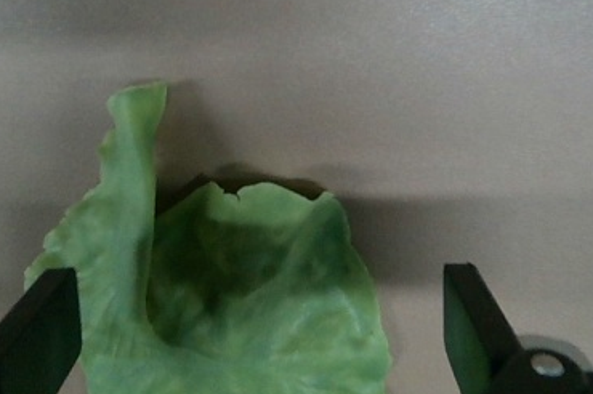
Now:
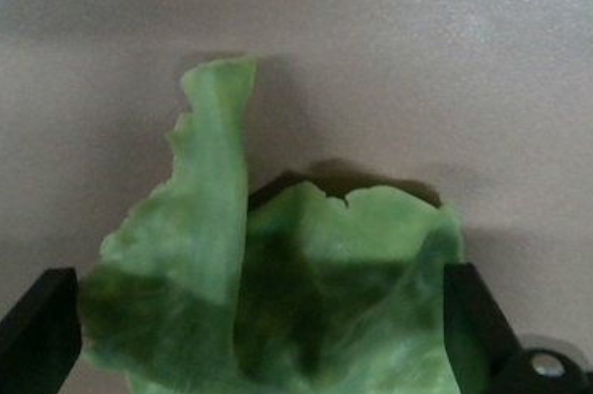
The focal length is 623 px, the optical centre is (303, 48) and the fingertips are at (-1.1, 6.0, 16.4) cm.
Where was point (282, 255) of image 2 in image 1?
[195, 243]
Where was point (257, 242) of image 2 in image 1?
[174, 233]
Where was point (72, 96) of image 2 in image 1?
[27, 106]
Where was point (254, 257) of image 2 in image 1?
[171, 244]
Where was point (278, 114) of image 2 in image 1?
[192, 126]
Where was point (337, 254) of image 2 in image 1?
[235, 240]
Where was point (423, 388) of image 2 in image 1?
[319, 351]
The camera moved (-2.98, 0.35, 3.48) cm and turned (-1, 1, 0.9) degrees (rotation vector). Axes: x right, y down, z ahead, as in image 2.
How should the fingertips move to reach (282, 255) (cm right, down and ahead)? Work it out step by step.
Same point in image 1: (195, 243)
Lens distortion: small
With the camera's turn undone = (195, 243) rotated by (1, -1, -0.9) degrees = (187, 233)
Parallax in x = 187 - 282 = -95 px
Pixels from centre = 187 - 303 = -116 px
Depth = (focal length * move right - pixels from centre * move ahead) / parallax = (623 * (-2.98) - (-116) * 3.48) / (-95) = (-1856.54 - (-403.68)) / (-95) = -1452.86 / (-95) = 15.3 cm
Right of the camera = (x - centre x) * depth / focal length = (282 - 303) * 15.3 / 623 = -0.5 cm
Down from the camera = (y - centre y) * depth / focal length = (255 - 48) * 15.3 / 623 = 5.1 cm
From the fingertips = (right, down, depth) - fingertips = (-0.5, 5.1, 15.3) - (-1.1, 6.0, 16.4) = (0.6, -0.9, -1.1) cm
If I closed now, would that point be between the fingertips? yes
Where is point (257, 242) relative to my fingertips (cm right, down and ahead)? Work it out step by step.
Same point in image 1: (174, 233)
Lens distortion: small
With the camera's turn undone = (174, 233) rotated by (1, -1, -0.9) degrees = (166, 224)
Parallax in x = 166 - 257 = -91 px
Pixels from centre = 166 - 303 = -137 px
Depth = (focal length * move right - pixels from centre * move ahead) / parallax = (623 * (-2.98) - (-137) * 3.48) / (-91) = (-1856.54 - (-476.76)) / (-91) = -1379.78 / (-91) = 15.2 cm
Right of the camera = (x - centre x) * depth / focal length = (257 - 303) * 15.2 / 623 = -1.1 cm
Down from the camera = (y - centre y) * depth / focal length = (242 - 48) * 15.2 / 623 = 4.7 cm
From the fingertips = (right, down, depth) - fingertips = (-1.1, 4.7, 15.2) - (-1.1, 6.0, 16.4) = (0.0, -1.3, -1.2) cm
If I closed now, would that point be between the fingertips? maybe
